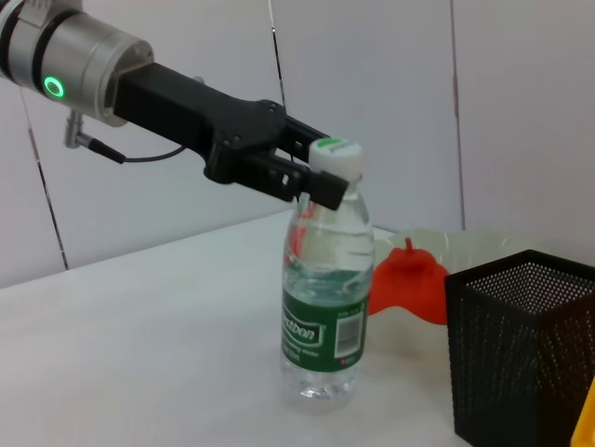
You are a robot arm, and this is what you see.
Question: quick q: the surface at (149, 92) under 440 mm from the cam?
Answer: yes

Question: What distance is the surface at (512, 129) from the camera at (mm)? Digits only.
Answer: 583

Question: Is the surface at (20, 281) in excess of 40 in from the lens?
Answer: no

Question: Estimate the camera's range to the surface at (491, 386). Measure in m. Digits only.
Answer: 0.326

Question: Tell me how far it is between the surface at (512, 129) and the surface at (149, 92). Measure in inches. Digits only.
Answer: 15.5

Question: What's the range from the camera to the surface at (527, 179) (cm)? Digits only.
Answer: 58.4

